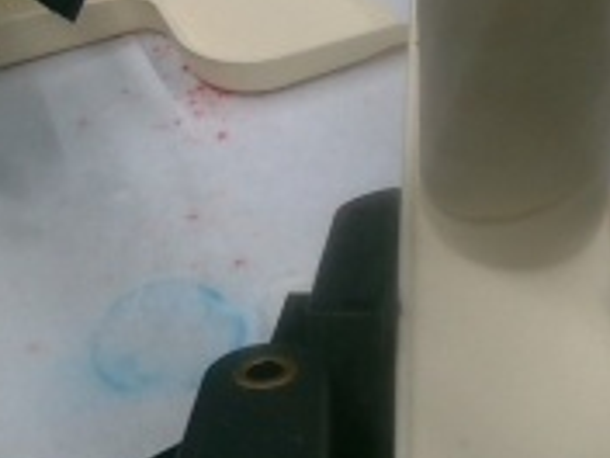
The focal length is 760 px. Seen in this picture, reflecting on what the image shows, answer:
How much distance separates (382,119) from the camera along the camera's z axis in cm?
32.2

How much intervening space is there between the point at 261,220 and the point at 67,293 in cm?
7.0

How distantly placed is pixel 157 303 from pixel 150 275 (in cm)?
1.3

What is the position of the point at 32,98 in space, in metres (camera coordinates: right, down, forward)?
(-0.113, -0.055, 0.343)

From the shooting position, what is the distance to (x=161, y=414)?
0.24m

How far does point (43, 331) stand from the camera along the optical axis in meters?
0.26

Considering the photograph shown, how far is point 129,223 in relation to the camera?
291mm

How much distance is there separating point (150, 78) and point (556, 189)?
0.28 metres

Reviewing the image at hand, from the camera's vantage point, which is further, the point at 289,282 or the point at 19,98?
the point at 19,98

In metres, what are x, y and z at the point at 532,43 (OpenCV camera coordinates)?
(0.022, -0.018, 0.071)

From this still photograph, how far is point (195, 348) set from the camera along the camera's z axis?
25.2cm

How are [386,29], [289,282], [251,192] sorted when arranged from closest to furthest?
1. [289,282]
2. [251,192]
3. [386,29]

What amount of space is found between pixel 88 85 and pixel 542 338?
0.30 metres

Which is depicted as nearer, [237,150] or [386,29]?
[237,150]

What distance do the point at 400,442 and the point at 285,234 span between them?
20.8 centimetres

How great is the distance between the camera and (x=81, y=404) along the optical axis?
242 millimetres

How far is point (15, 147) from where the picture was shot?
323mm

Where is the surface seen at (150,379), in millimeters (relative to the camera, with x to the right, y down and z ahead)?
(-46, 47, 246)

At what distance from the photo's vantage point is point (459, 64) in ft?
0.25

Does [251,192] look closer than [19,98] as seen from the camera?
Yes

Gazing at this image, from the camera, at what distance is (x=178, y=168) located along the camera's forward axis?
0.31m

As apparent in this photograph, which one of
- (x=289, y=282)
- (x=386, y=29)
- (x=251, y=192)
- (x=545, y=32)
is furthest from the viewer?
(x=386, y=29)
